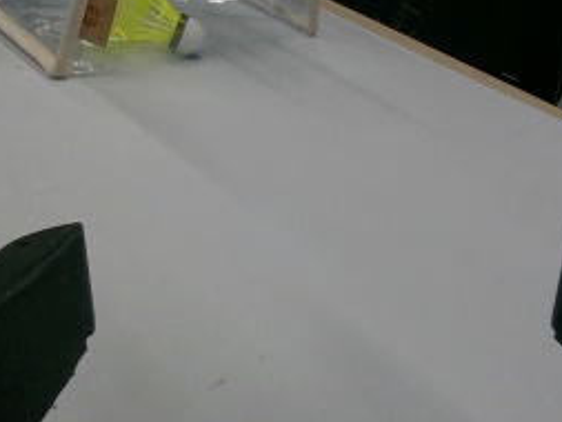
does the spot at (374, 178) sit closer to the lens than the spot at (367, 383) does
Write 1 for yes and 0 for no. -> 0
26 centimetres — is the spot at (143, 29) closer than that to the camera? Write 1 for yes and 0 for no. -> 0
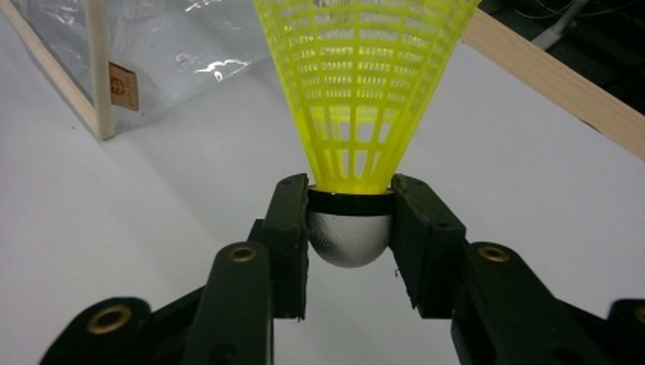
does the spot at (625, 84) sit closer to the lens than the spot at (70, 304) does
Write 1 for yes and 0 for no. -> 0
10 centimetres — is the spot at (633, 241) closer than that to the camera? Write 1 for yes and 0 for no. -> 0
